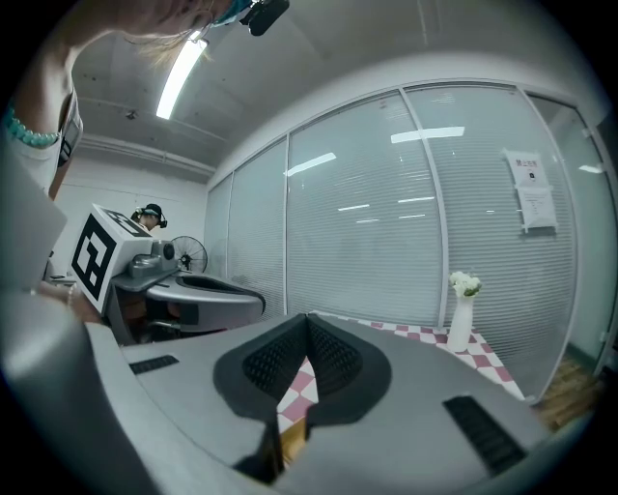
* **the spot at (379, 297) range from camera (millimeters):** 785
* **distance from camera to the spot at (362, 309) (millimeters):** 834
* **the spot at (205, 127) depth (millimeters):** 1947
